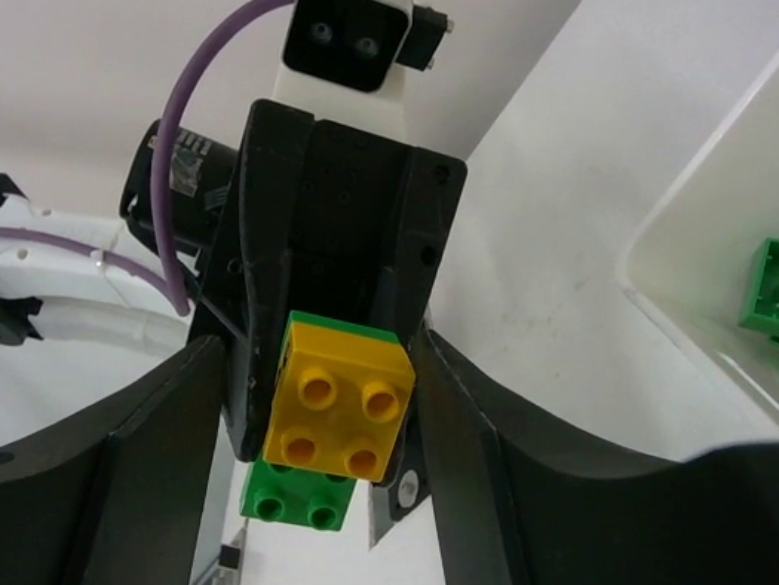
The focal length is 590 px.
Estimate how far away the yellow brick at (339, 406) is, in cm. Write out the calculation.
Physical size ≈ 3.6 cm
Edges: (325, 472), (355, 335)
Size in pixels = sqrt((355 - 325)^2 + (472 - 335)^2) = 140 px
Distance from the camera = focal length * physical size / size in pixels = 590 * 3.6 / 140 = 15.2 cm
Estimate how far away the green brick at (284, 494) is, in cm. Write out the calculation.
Physical size ≈ 3.0 cm
Edges: (245, 487), (348, 507)
Size in pixels = sqrt((348 - 245)^2 + (507 - 487)^2) = 105 px
Distance from the camera = focal length * physical size / size in pixels = 590 * 3.0 / 105 = 16.9 cm
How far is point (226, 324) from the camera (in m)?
0.210
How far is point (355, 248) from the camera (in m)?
0.231
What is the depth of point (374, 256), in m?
0.231
